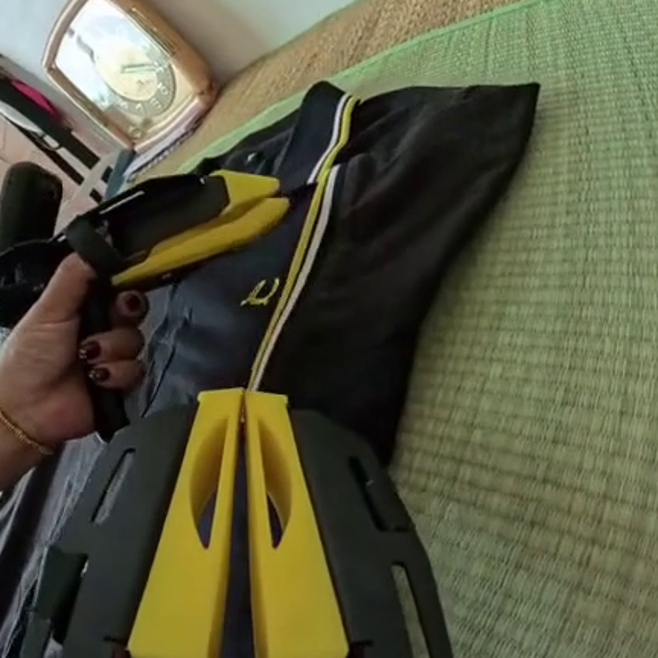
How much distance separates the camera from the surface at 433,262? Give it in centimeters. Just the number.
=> 26.3
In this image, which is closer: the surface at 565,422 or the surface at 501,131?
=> surface at 565,422
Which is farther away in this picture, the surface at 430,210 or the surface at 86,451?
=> surface at 86,451
